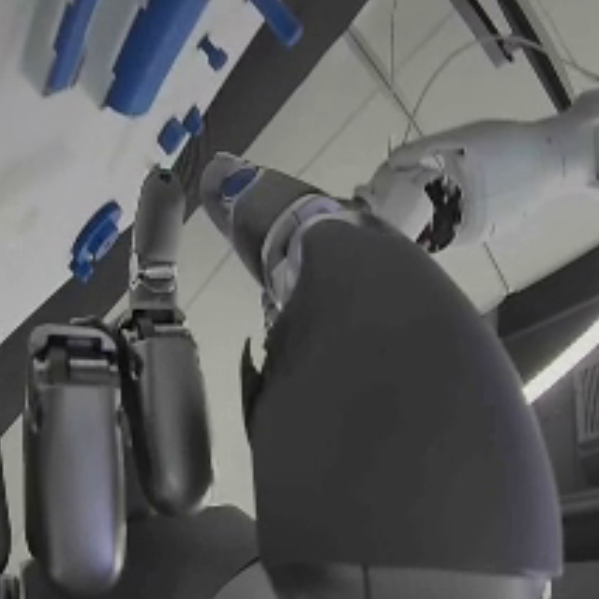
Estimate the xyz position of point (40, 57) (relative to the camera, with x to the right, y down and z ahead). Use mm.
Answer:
(-89, -70, 102)

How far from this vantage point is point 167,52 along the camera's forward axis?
13.8 centimetres

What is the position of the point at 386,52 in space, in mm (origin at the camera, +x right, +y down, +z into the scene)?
(386, -799, 1429)

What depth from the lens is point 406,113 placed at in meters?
1.524

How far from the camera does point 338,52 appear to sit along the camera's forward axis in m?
1.478

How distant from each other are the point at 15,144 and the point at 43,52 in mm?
49

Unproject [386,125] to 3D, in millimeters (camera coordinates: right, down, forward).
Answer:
(396, -598, 1584)

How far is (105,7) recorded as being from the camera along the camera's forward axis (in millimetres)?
106

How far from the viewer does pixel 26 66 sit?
0.334ft

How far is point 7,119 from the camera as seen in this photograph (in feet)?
0.369

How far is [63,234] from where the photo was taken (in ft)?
0.889

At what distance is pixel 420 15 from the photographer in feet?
4.372

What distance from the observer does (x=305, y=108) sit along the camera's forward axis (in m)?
1.632
